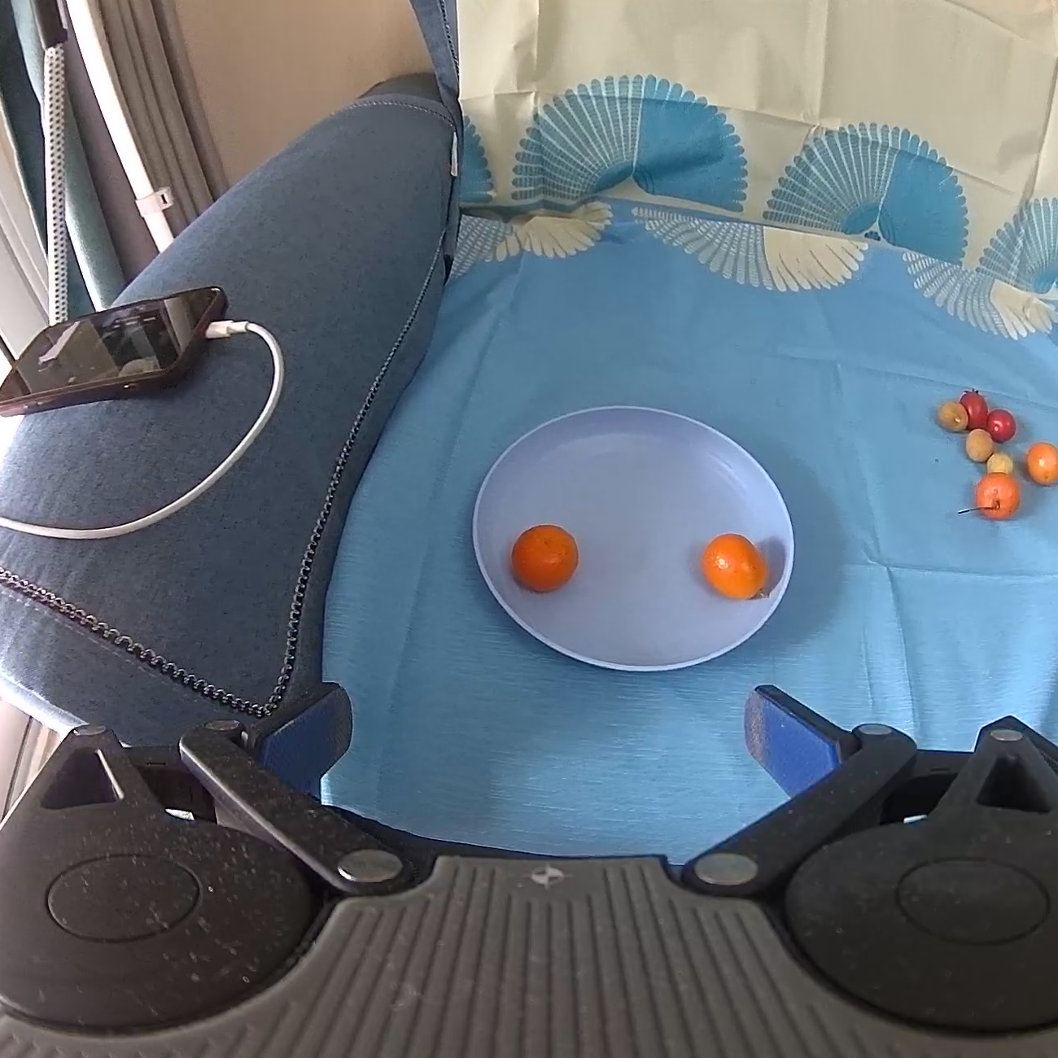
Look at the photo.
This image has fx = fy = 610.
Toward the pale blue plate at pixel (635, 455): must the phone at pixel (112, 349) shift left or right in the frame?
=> Right.
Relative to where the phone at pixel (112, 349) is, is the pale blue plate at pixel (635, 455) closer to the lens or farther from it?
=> Farther.
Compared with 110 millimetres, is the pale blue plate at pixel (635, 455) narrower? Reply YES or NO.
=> NO.
